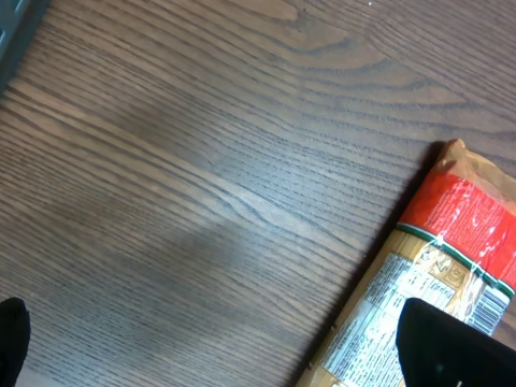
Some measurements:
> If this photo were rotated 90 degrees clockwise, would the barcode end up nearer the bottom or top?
bottom
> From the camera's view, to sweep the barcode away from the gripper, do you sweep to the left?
no
